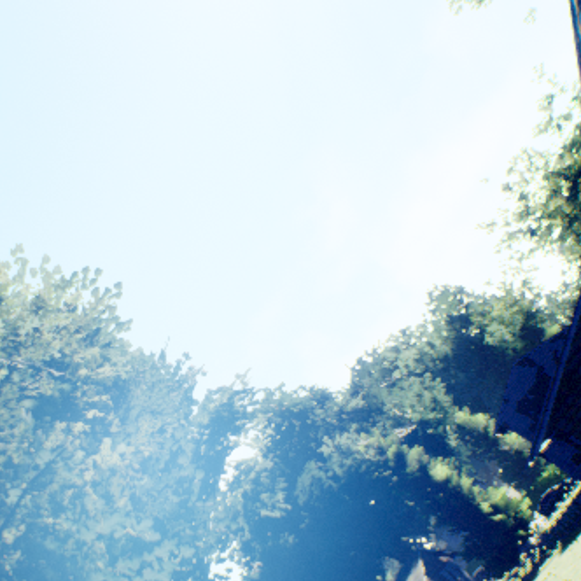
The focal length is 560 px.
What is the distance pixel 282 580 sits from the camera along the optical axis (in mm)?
48808

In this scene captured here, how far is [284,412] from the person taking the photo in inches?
2504

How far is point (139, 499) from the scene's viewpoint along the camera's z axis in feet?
68.9

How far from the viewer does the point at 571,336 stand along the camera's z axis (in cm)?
2093

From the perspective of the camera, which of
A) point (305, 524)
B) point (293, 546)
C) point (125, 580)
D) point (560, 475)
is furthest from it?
point (560, 475)

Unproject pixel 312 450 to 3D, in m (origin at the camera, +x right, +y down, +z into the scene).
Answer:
(2.23, 18.08, 61.90)

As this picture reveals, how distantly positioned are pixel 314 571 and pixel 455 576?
41.8 ft

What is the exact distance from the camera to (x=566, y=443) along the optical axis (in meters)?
41.5

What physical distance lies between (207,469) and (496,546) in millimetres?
23185

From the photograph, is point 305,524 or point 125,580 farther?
point 305,524

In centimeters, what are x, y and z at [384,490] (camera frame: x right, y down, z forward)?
(837, 1862, 5148)

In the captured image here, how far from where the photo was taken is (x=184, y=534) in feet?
68.6

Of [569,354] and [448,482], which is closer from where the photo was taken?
[569,354]

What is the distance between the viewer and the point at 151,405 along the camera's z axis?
101 feet

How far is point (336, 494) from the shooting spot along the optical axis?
168ft

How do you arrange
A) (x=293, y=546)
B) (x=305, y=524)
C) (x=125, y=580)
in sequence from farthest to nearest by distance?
(x=305, y=524)
(x=293, y=546)
(x=125, y=580)

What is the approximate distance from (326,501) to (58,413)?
31.9 meters

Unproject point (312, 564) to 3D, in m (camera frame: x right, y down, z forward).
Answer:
(2.06, 25.75, 50.21)

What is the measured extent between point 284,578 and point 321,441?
14.2 meters

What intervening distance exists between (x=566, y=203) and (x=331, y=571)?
4174 centimetres

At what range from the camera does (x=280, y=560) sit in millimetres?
50213

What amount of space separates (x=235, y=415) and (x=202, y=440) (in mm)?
3077

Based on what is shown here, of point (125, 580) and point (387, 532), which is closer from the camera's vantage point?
point (125, 580)
